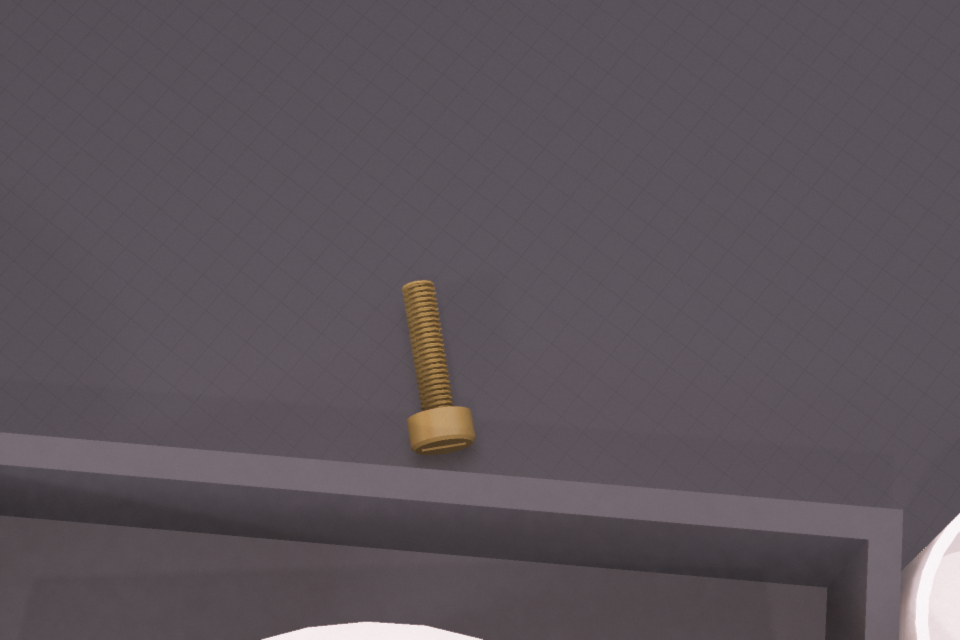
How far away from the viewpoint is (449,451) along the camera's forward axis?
61.8 centimetres

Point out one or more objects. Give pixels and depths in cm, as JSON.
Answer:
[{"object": "bolt", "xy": [433, 380], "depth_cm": 61.2}]

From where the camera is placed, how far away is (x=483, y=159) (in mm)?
647

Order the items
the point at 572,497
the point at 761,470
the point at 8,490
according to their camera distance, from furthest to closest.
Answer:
1. the point at 761,470
2. the point at 8,490
3. the point at 572,497

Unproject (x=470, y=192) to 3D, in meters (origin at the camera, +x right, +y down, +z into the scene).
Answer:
(-0.003, -0.039, 0.644)

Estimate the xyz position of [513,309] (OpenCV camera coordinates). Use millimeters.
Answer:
(10, -3, 633)

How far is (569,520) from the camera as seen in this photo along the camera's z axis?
1.793 feet

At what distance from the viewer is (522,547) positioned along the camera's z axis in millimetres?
588

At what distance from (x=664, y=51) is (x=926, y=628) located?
0.218 meters

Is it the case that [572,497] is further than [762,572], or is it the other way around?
[762,572]

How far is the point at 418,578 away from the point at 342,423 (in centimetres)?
5.2

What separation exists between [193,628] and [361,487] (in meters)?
0.093

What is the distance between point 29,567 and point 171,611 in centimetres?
4.4

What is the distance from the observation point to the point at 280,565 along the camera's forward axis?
0.608 m

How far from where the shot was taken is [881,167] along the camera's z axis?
0.645m

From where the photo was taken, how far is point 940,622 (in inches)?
23.62

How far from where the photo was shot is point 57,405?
62.6 centimetres

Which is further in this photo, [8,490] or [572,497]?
[8,490]
